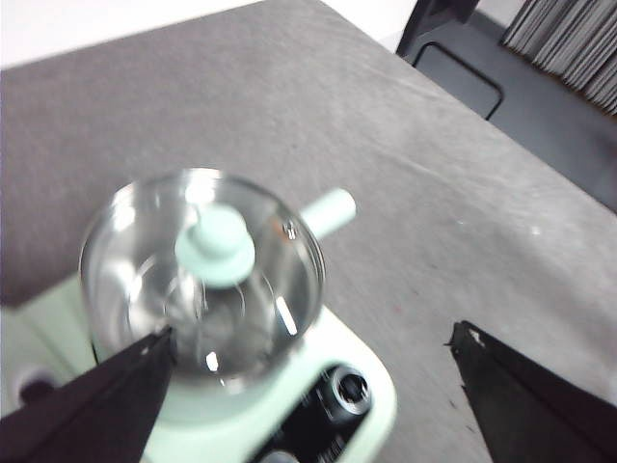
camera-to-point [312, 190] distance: 0.569 meters
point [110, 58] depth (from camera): 0.592 meters
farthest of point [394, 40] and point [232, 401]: point [394, 40]
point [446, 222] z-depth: 0.610 meters
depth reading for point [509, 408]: 0.092 meters
